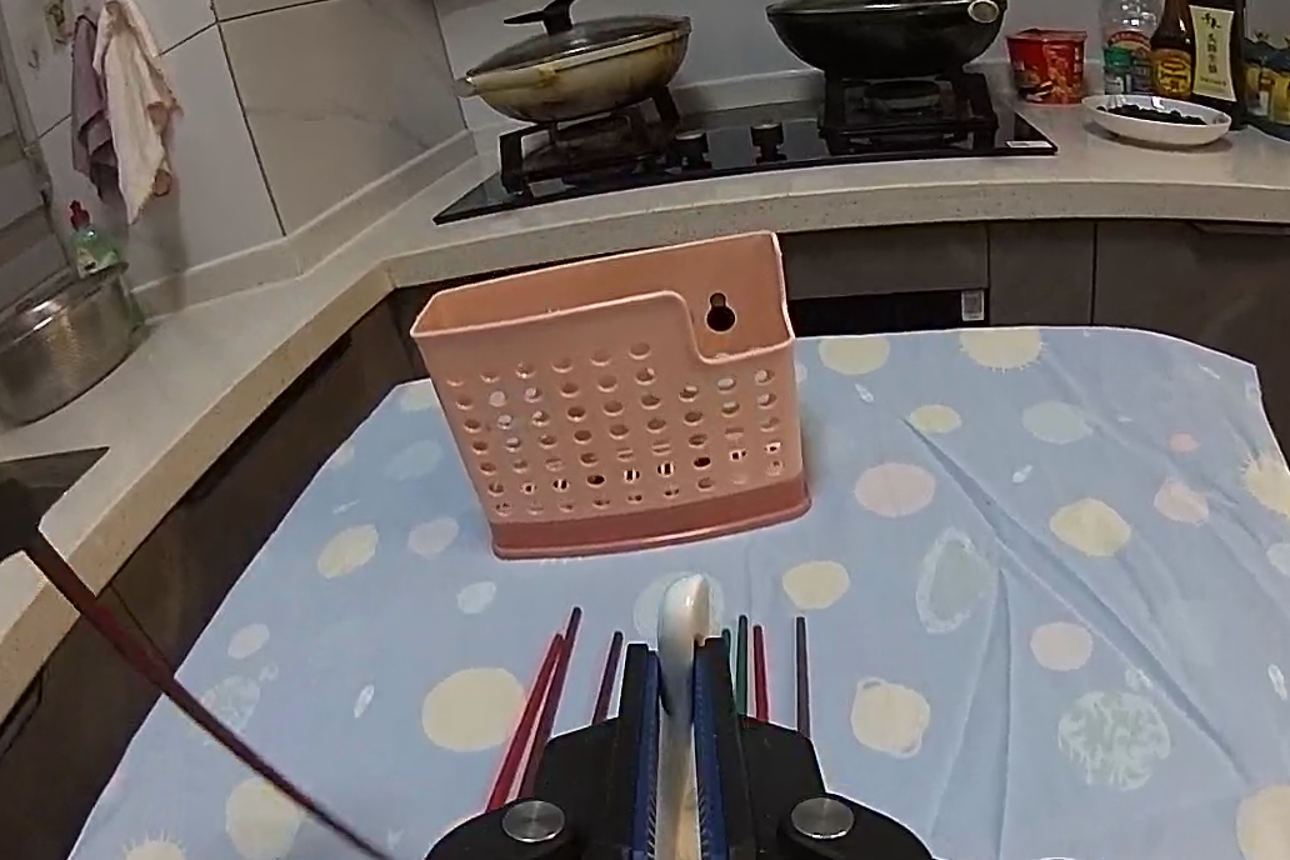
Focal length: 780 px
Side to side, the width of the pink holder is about 0.178 meters.
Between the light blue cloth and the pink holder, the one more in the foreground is the light blue cloth.
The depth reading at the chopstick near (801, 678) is 0.335 meters.
